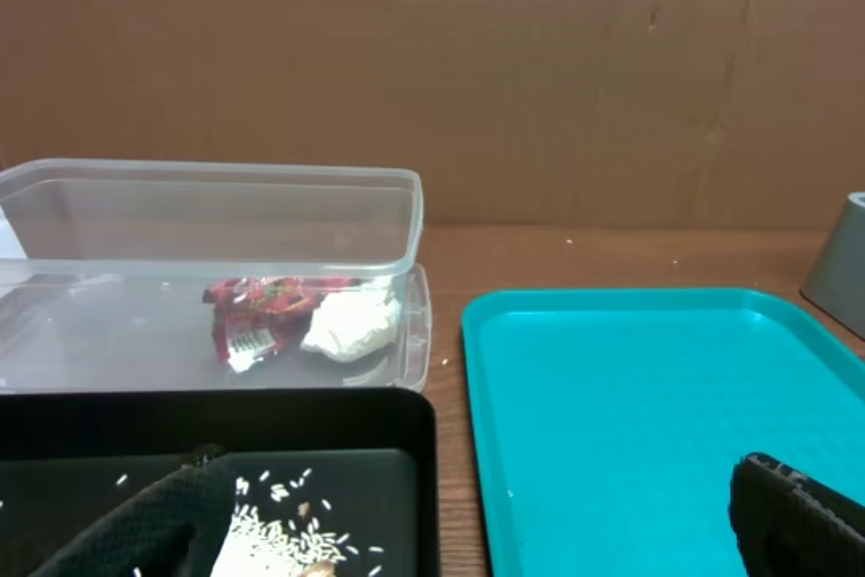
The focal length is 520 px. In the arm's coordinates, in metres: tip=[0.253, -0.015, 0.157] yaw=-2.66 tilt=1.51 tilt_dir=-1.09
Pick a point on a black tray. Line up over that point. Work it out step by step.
Black tray: at (58, 443)
Spot straight below the gripper: below the image
Error right in the image ≈ -0.226 m
Error up in the image ≈ 0.141 m
Image right, in the arm's axes = (cos(yaw), sin(yaw)) = (cos(-2.66), sin(-2.66)) = (-0.886, -0.463)
Image up, in the arm's axes = (-sin(yaw), cos(yaw)) = (0.463, -0.886)
Move = error right · image right + error up · image up = -0.226 · (-0.886, -0.463) + 0.141 · (0.463, -0.886) = (0.266, -0.020) m
Target = tip + move = (0.253, -0.015) + (0.266, -0.020) = (0.519, -0.035) m
Length of the move = √(0.266² + (-0.020)²) = 0.267 m
Lined up before the move (within 0.02 m)? 0.267 ≥ 0.02, so no
